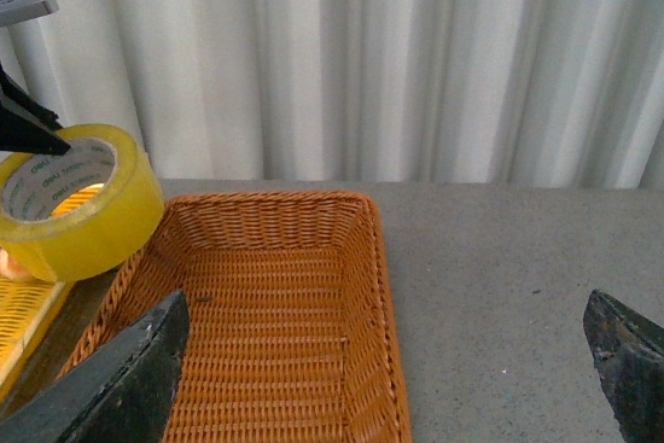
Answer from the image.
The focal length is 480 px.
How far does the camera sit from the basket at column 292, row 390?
about 38.9 centimetres
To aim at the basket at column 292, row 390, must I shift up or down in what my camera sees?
down
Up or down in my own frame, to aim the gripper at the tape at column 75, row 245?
down
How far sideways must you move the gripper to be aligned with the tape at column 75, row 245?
left by 17.6 centimetres
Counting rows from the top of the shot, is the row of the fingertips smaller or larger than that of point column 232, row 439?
smaller
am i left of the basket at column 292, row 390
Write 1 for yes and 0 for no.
0
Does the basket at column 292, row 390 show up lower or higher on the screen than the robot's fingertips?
lower
